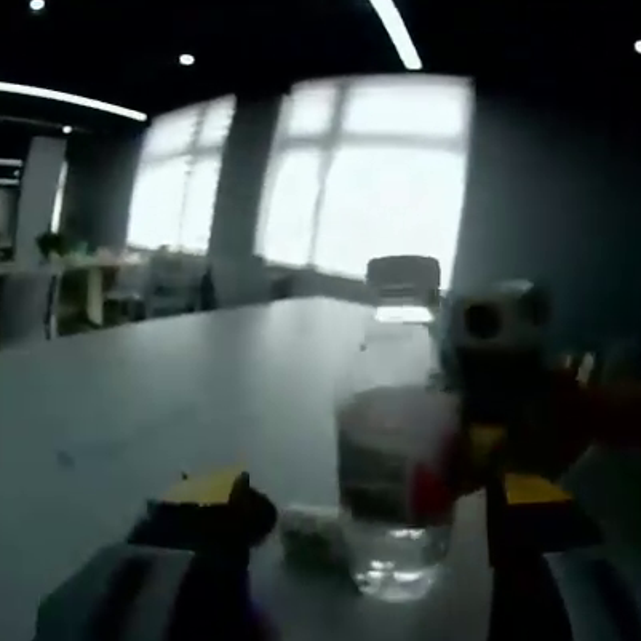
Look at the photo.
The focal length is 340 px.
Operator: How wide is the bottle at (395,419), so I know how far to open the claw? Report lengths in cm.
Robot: The bottle at (395,419): about 4.7 centimetres.
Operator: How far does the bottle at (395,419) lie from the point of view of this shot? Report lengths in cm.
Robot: About 12.2 centimetres.
